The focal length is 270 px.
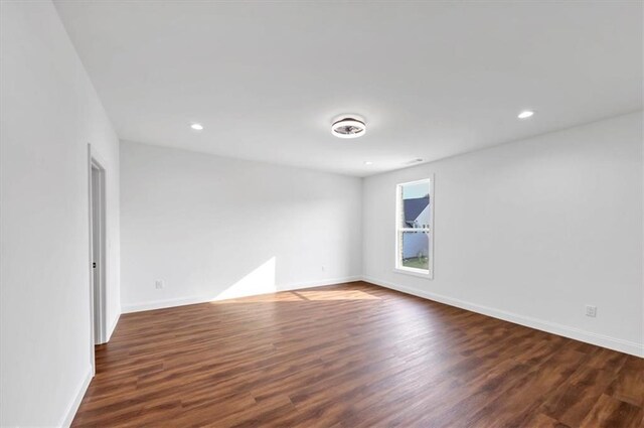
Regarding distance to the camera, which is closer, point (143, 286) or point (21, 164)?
point (21, 164)

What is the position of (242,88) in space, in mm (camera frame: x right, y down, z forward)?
(-679, -1068, 2301)

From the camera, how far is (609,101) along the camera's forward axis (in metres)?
2.52

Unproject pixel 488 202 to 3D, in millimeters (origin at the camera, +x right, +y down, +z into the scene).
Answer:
(2436, -162, 3963)

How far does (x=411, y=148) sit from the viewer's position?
13.2 feet

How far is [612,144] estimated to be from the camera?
290cm

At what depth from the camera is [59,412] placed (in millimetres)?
1582

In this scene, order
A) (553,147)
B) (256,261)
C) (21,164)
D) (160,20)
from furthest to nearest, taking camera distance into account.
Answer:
(256,261) → (553,147) → (160,20) → (21,164)

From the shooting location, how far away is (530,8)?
57.6 inches

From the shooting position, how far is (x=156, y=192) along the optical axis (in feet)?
13.4

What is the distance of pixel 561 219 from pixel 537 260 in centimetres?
57

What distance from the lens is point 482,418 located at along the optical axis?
1808 mm

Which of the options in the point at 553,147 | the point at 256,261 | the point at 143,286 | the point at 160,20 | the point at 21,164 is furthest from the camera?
the point at 256,261

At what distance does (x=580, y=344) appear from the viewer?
2.95 meters

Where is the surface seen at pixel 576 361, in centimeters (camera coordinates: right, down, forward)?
(243, 140, 259)

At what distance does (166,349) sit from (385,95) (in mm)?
3274

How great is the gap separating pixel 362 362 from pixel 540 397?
136 centimetres

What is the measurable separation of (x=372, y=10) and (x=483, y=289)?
3948 mm

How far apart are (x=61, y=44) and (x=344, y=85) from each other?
6.05 ft

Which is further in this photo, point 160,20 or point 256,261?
point 256,261

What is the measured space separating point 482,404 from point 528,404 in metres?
0.34

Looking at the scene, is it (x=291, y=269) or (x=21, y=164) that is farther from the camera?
(x=291, y=269)

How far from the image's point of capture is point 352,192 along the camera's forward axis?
6.24 metres
